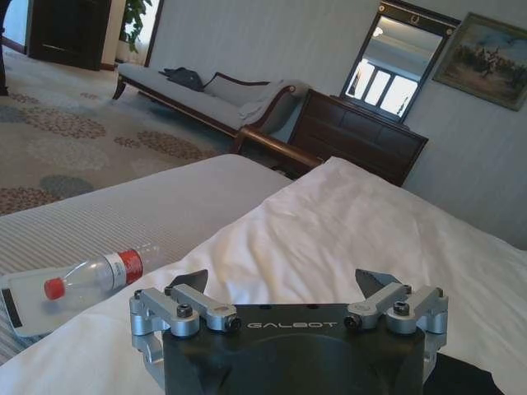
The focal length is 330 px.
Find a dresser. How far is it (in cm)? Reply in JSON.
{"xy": [332, 127], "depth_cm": 293.1}
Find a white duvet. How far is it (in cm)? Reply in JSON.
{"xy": [338, 221], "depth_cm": 84.6}
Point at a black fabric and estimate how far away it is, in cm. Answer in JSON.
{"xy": [184, 77], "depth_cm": 338.2}
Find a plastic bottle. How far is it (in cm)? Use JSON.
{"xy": [88, 283], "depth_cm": 54.3}
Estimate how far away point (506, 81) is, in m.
2.776
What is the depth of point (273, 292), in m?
0.481
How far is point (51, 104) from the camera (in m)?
2.496
